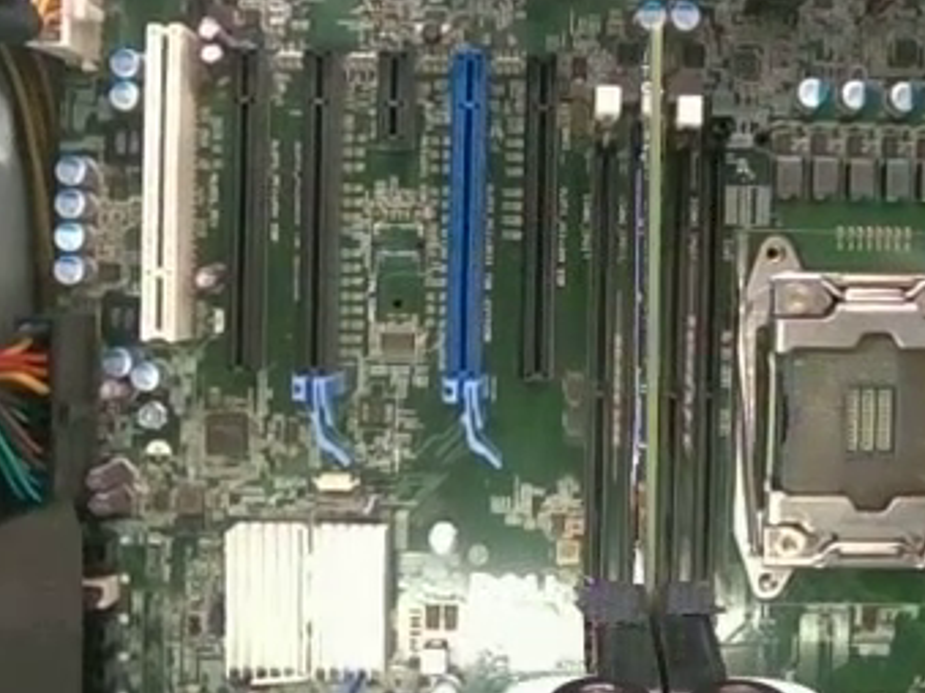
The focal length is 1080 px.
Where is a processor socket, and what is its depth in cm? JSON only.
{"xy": [869, 429], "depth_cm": 30.6}
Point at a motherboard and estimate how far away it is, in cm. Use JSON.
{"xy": [536, 260], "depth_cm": 30.3}
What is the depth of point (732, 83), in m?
0.306
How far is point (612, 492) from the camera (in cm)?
30.5
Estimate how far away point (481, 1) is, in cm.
30.4
